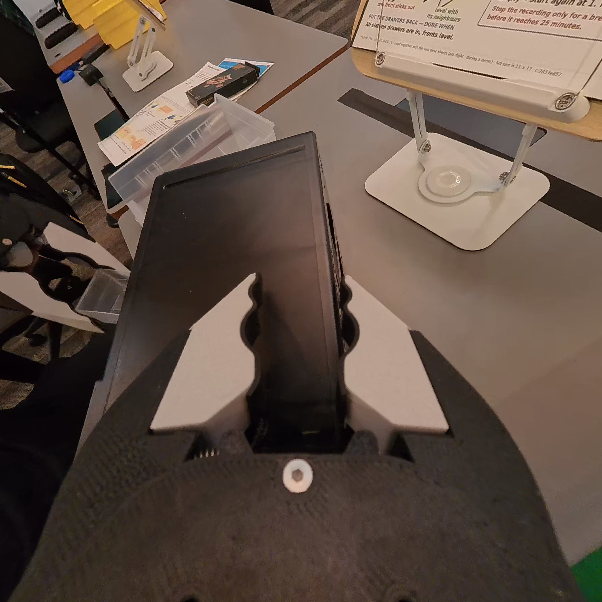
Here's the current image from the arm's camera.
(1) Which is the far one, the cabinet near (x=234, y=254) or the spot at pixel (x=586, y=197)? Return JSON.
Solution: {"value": "spot at pixel (x=586, y=197)"}
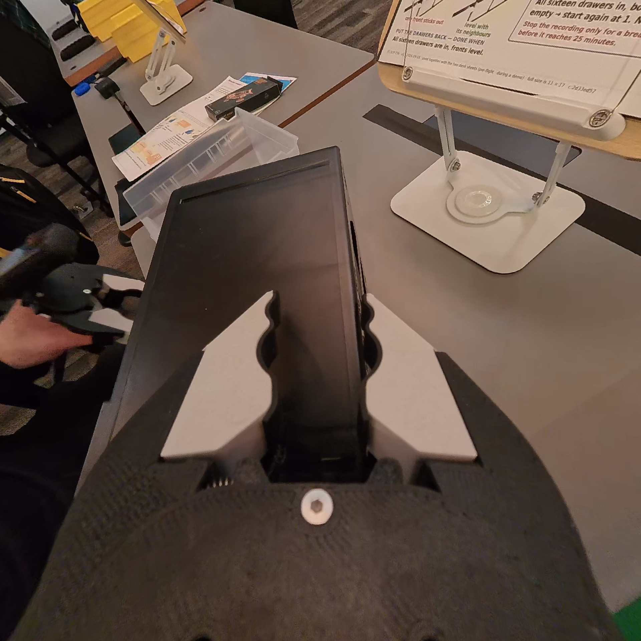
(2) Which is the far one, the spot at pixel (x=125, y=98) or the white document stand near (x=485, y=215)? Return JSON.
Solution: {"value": "spot at pixel (x=125, y=98)"}
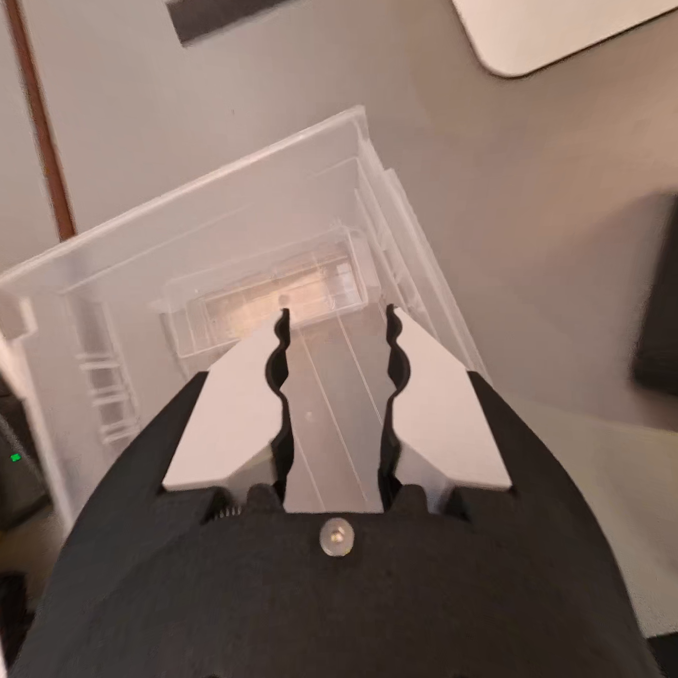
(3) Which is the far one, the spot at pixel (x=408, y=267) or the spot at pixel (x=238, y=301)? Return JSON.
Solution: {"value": "spot at pixel (x=238, y=301)"}
